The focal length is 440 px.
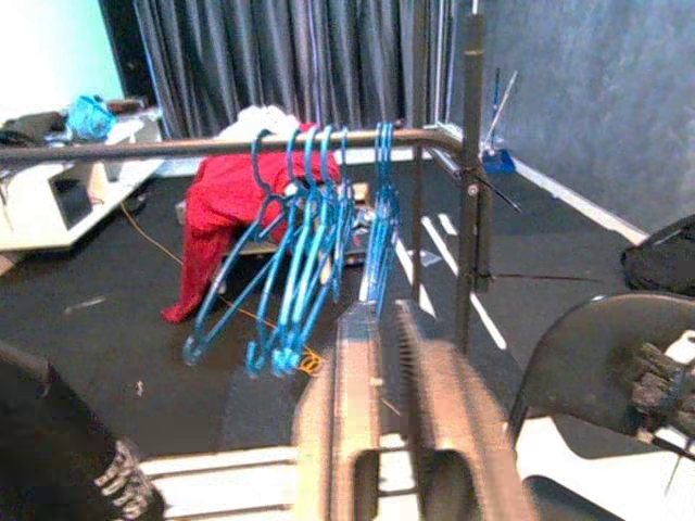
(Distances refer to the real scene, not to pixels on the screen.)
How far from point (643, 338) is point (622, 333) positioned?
0.021 metres

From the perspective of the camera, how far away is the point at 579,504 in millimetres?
650

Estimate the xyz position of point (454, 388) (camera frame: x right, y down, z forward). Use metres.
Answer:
(0.018, 0.023, 0.077)

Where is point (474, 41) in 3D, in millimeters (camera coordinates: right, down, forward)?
(132, -226, 462)

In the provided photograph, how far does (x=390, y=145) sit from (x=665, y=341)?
14.95 inches

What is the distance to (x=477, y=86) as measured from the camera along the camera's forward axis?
460mm

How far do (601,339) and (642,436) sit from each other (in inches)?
4.74

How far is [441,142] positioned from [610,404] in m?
0.370

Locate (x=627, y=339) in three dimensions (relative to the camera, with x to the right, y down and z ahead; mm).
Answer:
(324, 97, 510)

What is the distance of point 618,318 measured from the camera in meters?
0.513

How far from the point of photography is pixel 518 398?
57.6cm

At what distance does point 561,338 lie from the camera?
539 millimetres

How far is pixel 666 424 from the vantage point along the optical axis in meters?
0.474

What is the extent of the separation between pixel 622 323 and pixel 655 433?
12.8 centimetres

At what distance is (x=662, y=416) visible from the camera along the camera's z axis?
47.3cm

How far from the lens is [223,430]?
1219 mm

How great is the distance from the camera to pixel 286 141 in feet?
1.491
